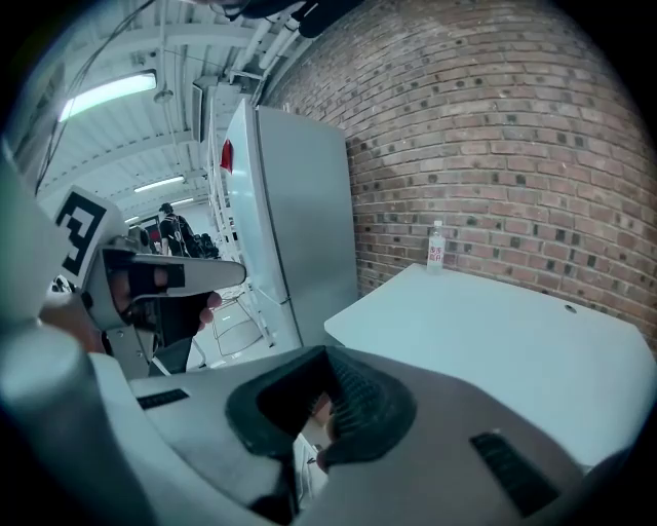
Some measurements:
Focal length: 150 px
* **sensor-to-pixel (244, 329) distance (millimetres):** 1457
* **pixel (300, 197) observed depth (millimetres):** 612
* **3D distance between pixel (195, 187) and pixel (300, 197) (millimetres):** 5367
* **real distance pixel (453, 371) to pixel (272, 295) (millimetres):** 686
